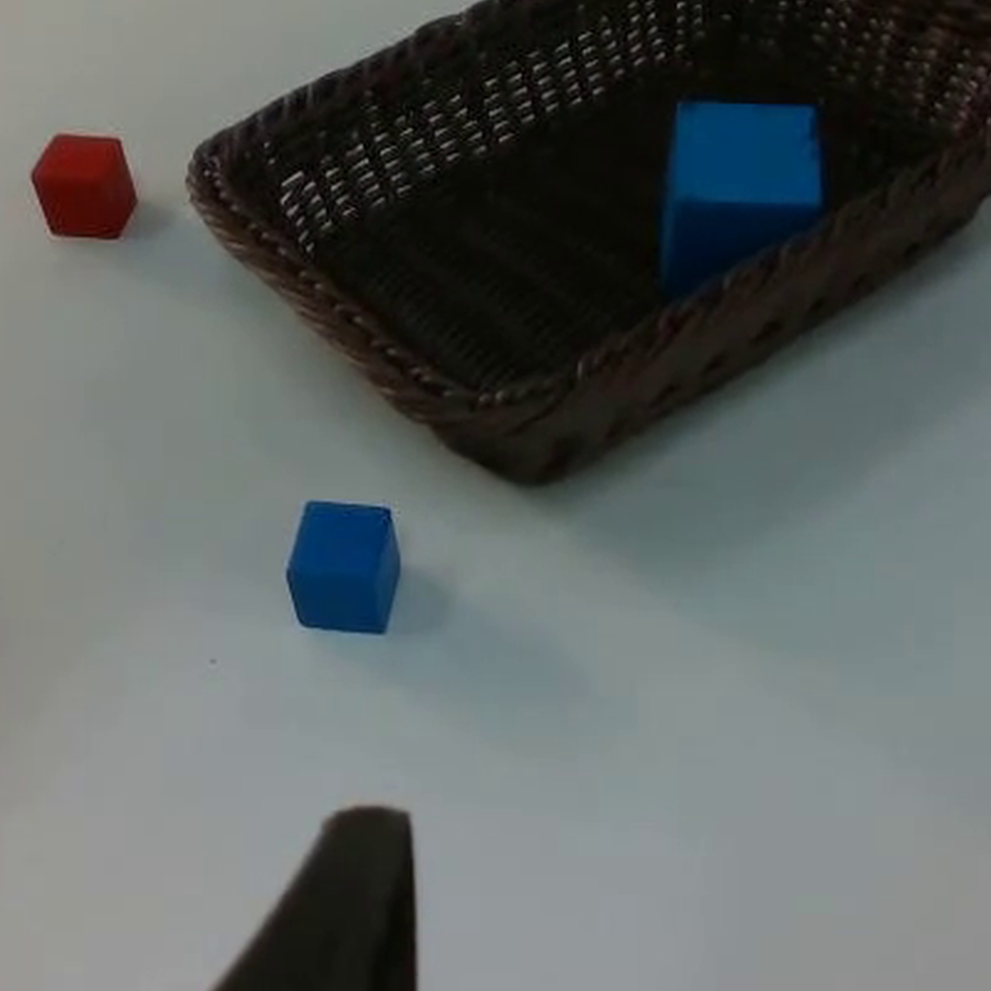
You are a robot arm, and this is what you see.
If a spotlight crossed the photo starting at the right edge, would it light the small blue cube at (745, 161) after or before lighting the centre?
before

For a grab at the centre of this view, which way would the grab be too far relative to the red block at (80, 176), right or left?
right

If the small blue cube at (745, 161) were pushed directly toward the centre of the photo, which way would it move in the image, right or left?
left

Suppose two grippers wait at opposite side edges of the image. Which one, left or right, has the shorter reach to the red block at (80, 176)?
left

